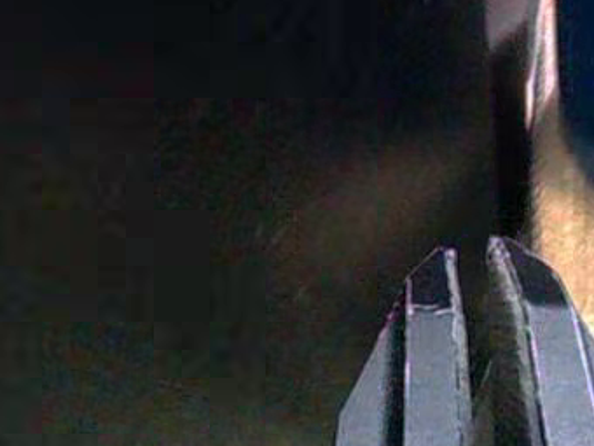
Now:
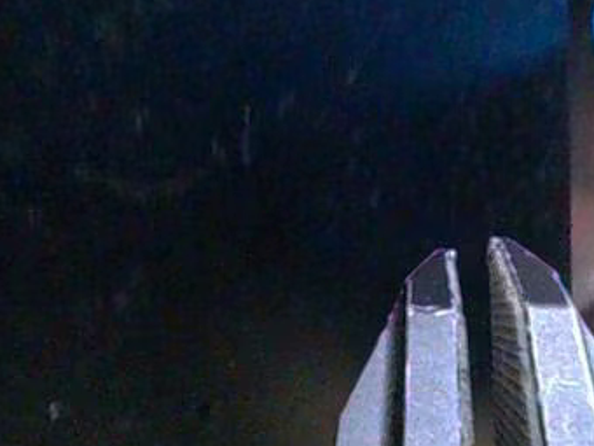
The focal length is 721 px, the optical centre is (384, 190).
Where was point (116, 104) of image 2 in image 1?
out of view
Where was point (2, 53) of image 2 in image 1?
out of view
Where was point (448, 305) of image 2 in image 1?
on the gripper
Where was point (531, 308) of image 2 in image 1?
on the gripper
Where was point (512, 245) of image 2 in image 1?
on the gripper
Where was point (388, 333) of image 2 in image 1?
on the gripper
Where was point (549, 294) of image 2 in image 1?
on the gripper
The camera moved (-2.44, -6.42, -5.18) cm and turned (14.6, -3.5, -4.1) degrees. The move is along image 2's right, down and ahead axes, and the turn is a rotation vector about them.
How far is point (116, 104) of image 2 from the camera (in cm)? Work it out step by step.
Match in image 1: out of view, so can't triangulate
Estimated depth ≈ 13.9 cm
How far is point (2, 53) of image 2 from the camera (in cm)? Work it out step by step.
Match in image 1: out of view, so can't triangulate
Estimated depth ≈ 11.7 cm
